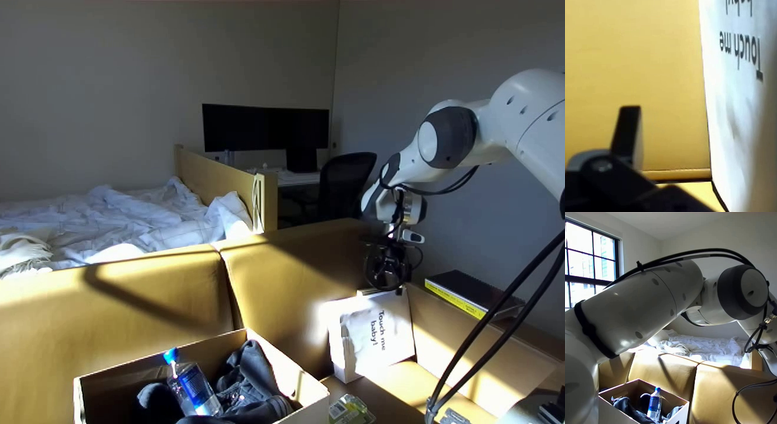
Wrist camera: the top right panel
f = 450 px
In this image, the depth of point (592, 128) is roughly 17 inches.
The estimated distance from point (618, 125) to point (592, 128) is 12 inches.
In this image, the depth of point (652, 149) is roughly 17 inches.
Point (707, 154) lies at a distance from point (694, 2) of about 6 inches.
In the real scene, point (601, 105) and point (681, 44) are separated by 4 inches, point to point.
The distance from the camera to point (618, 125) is 6 inches.
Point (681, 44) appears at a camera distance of 16 inches.
